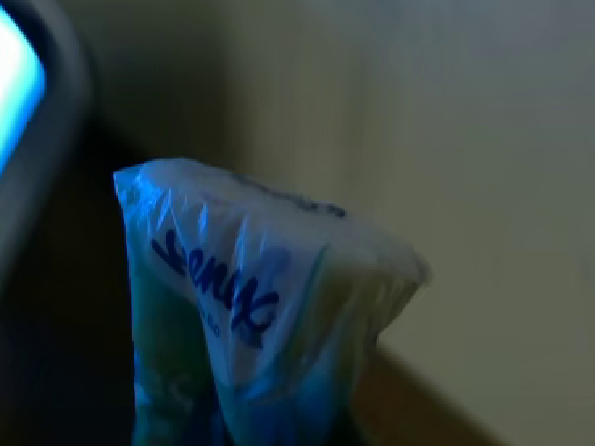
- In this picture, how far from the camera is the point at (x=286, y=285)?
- Roughly 6.8 centimetres.
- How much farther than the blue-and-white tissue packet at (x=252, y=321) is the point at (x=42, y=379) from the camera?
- Roughly 12.1 centimetres.
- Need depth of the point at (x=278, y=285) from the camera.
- Roughly 6.9 centimetres.
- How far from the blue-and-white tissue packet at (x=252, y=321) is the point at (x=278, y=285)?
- Roughly 0.6 centimetres.
